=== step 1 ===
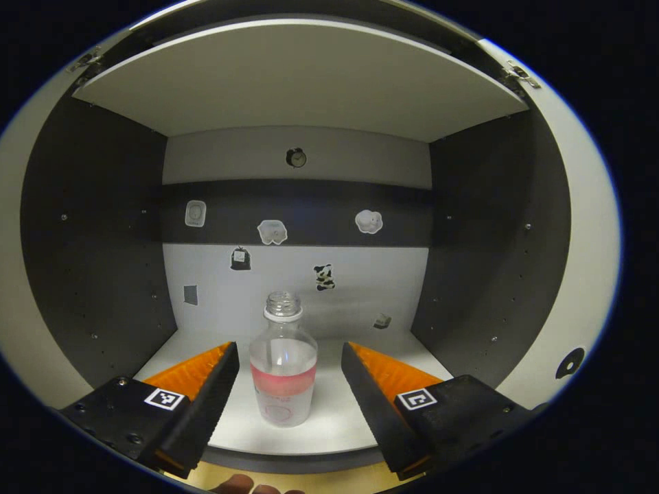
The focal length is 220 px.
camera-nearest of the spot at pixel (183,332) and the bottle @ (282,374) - the bottle @ (282,374)
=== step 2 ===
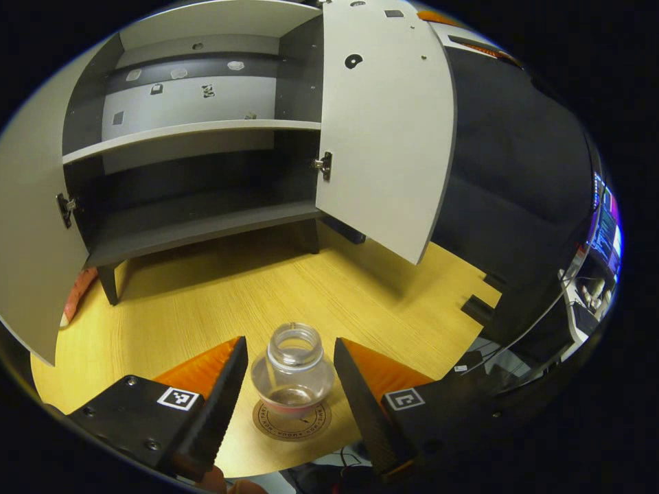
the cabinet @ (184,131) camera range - 20.6 cm
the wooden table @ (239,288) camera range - 33.9 cm
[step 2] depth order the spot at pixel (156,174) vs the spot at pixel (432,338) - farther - the spot at pixel (156,174)
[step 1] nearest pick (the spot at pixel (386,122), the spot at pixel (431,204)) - the spot at pixel (386,122)
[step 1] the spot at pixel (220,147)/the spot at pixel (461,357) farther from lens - the spot at pixel (220,147)
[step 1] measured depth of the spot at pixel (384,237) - 35.3 cm
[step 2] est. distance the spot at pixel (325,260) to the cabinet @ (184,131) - 35.7 cm
